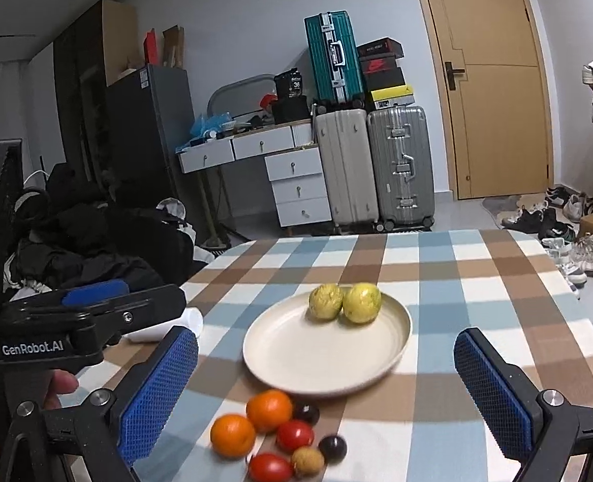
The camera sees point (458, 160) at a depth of 2103 millimeters.
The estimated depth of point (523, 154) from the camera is 1921 millimeters.
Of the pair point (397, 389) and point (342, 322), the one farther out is point (342, 322).
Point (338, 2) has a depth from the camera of 1842 millimeters.
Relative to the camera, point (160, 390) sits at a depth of 83 millimeters.
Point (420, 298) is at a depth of 409 millimeters.
